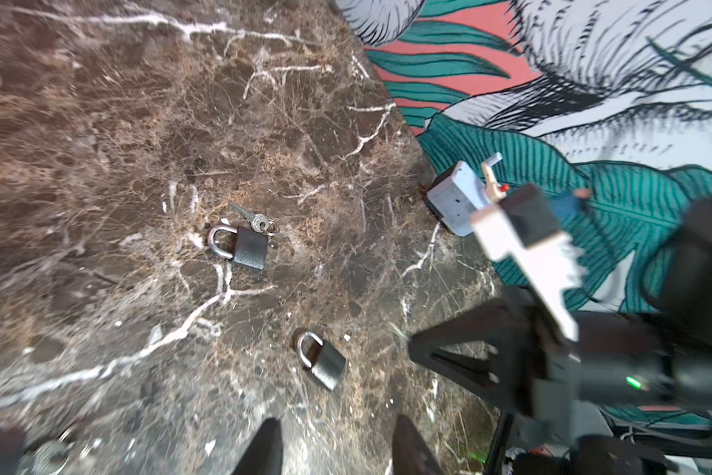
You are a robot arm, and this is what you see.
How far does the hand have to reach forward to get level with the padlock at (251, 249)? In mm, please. 196mm
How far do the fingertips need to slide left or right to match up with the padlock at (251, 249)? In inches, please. Left by 2.6in
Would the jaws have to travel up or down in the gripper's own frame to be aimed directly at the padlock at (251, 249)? Down
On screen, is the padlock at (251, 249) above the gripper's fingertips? Yes
